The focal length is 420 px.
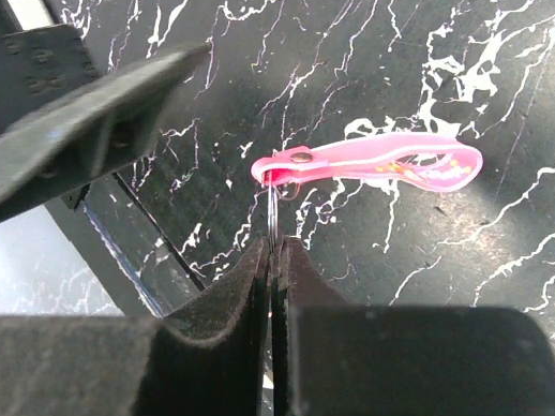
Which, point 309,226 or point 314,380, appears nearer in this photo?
point 314,380

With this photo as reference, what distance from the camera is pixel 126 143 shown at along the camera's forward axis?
172 millimetres

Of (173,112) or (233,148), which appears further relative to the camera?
(173,112)

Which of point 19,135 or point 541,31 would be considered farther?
point 541,31

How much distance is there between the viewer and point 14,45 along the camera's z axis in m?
0.156

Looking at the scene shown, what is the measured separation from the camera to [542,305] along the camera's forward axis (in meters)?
0.234

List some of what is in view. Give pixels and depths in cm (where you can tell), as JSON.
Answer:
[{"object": "thin wire keyring", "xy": [273, 216]}, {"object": "slim translucent pink key", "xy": [372, 162], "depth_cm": 15.3}]

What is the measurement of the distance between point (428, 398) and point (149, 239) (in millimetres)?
421

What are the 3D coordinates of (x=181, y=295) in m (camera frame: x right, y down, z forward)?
(-0.092, 0.084, 0.412)

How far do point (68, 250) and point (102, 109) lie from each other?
454 mm

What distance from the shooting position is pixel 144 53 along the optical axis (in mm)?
382

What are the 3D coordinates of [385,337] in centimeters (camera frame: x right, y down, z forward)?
(0.8, 1.0, 3.3)

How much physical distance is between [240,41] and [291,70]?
53mm

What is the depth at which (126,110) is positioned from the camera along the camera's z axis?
0.140 m

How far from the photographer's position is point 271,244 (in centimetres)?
13.2

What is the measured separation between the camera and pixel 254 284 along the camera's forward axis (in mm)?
97

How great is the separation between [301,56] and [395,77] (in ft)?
0.234

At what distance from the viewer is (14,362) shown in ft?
0.106
